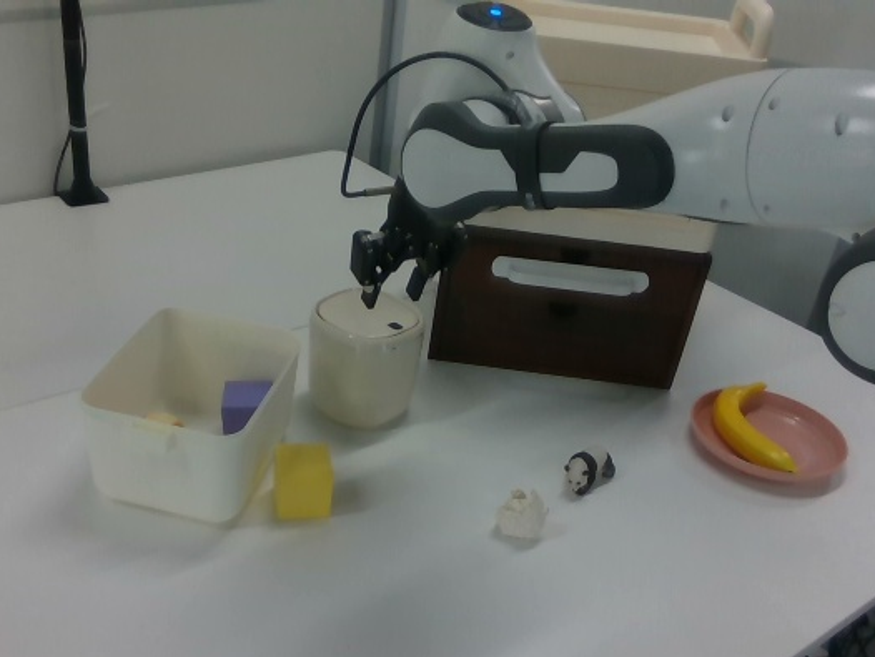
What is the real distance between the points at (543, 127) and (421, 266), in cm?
37.7
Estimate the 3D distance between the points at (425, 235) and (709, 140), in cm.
38.1
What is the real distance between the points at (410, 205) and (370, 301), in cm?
14.5
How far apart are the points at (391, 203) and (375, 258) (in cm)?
7.6
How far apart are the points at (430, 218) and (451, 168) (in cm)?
19.8
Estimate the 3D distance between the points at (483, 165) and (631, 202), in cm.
12.9
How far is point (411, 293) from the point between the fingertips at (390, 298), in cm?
2.8
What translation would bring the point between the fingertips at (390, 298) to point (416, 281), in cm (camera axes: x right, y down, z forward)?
3.0, -1.9, -0.4
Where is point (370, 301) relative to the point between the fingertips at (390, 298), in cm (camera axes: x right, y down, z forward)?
-2.3, 0.6, -2.7
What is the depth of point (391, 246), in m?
1.08
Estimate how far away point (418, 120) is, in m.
0.86
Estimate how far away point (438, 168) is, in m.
0.84
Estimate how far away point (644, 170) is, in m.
0.73
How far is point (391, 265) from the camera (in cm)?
109.0
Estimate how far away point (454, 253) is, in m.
1.13
